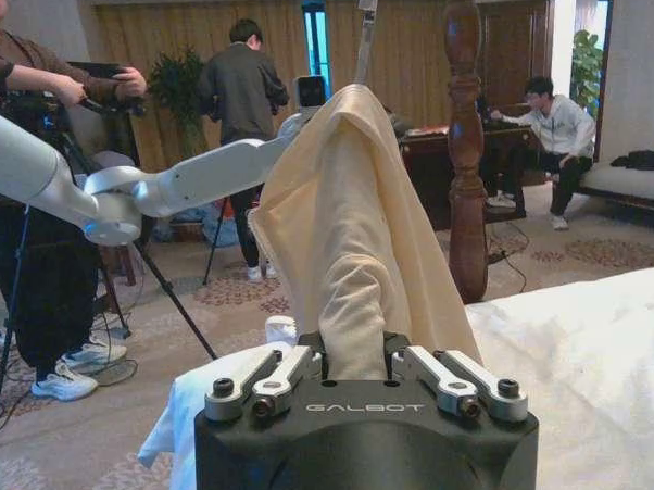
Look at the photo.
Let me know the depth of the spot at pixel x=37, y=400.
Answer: 1.802 metres.
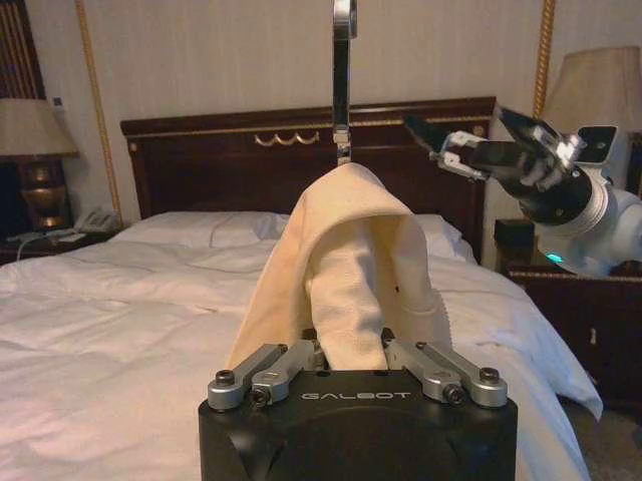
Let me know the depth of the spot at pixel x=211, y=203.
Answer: 2.217 metres.
